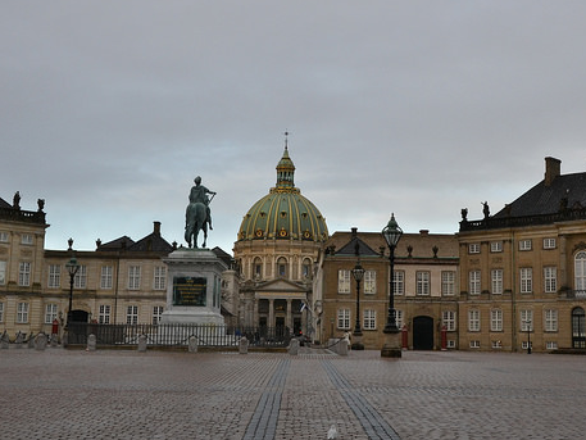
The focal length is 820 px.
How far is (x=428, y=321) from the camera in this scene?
7707 centimetres

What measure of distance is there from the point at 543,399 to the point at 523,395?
2.83 feet

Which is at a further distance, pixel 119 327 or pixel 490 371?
pixel 119 327

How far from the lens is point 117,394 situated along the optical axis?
15760mm

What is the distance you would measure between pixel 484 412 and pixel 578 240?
55401 mm

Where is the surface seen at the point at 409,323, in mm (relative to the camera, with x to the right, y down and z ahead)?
(10928, 9724, 76461)

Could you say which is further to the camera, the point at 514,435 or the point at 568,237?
the point at 568,237

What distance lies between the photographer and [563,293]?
213ft

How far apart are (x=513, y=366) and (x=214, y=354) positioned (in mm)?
12781

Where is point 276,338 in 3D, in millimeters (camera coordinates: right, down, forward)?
(-916, 6555, 45717)

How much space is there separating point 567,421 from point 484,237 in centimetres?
6060

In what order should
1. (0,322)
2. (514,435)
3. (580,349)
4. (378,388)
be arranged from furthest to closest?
1. (0,322)
2. (580,349)
3. (378,388)
4. (514,435)

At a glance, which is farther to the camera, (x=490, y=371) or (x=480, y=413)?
(x=490, y=371)

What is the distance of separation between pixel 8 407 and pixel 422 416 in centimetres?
653

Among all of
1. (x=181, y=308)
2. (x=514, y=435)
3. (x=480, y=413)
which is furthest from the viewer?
(x=181, y=308)

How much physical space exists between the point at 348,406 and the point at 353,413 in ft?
3.99

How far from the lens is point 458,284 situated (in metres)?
77.6

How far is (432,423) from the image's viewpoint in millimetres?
11529

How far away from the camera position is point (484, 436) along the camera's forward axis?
10.3 meters

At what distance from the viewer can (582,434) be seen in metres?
10.7

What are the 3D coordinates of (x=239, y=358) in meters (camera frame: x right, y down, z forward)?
(-2.16, 5.59, 33.27)

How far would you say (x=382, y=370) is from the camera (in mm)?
26028

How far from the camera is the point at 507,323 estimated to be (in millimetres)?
68765
